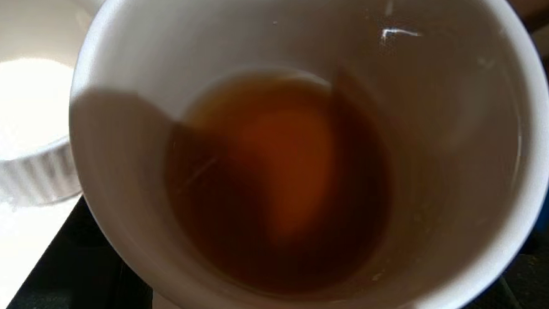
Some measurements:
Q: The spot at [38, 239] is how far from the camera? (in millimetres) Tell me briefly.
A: Around 214 millimeters.
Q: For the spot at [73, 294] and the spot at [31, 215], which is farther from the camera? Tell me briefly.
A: My answer is the spot at [31, 215].
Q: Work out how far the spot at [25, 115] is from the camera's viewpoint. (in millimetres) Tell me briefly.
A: It's 233 millimeters away.
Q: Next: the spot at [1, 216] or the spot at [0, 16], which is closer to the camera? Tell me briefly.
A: The spot at [0, 16] is nearer the lens.
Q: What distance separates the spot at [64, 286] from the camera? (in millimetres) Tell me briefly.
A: Close to 68 millimeters.
